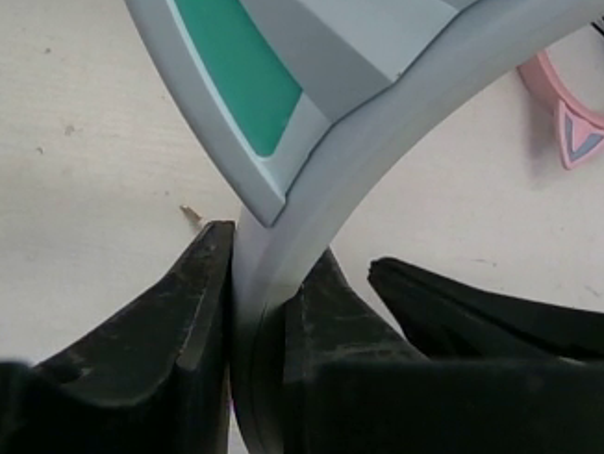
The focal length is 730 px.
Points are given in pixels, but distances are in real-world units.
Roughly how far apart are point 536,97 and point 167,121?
11.32 inches

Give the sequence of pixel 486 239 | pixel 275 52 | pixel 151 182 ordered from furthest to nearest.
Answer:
pixel 486 239, pixel 151 182, pixel 275 52

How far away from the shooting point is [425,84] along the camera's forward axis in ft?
0.258

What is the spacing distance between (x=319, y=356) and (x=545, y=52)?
0.490 metres

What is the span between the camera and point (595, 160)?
1.929ft

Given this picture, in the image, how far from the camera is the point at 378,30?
0.251 feet

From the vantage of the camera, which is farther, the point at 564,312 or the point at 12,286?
the point at 12,286

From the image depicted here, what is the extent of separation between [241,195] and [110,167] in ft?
1.101

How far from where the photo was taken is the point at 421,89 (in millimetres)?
79

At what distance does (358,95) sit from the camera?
0.082m

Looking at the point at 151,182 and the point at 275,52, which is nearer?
the point at 275,52

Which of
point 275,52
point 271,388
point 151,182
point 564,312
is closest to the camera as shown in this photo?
point 275,52

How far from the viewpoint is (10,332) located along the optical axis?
38.9 cm

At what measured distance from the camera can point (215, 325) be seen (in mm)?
101

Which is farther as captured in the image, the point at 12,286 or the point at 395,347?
the point at 12,286

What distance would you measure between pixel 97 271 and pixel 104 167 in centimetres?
5.8

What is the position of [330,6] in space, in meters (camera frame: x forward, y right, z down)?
(0.075, 0.003, -0.023)

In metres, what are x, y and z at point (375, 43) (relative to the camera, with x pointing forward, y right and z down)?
(0.077, 0.008, -0.020)

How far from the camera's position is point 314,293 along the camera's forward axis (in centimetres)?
10.5

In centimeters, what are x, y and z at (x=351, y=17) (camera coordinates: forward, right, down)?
(7.6, 0.5, -2.2)

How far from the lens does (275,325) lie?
10.7cm

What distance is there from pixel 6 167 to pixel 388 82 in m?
0.349

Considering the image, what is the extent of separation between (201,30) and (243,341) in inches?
1.95
